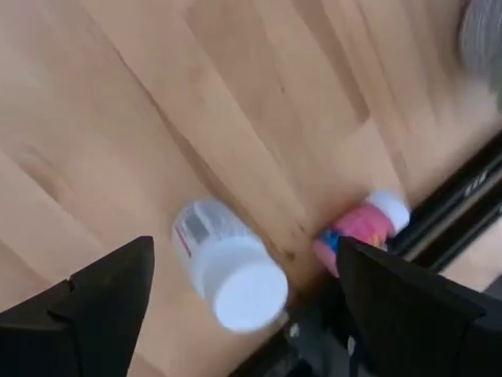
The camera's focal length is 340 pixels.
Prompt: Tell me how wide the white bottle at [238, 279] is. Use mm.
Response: The breadth of the white bottle at [238, 279] is about 46mm.

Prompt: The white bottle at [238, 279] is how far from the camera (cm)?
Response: From where the picture was taken, the white bottle at [238, 279] is about 17.6cm away.

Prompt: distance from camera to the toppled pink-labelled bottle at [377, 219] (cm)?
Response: In this image, the depth of the toppled pink-labelled bottle at [377, 219] is roughly 28.1cm.

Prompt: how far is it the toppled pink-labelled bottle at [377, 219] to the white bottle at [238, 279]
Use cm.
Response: The straight-line distance between the toppled pink-labelled bottle at [377, 219] and the white bottle at [238, 279] is 16.2cm.

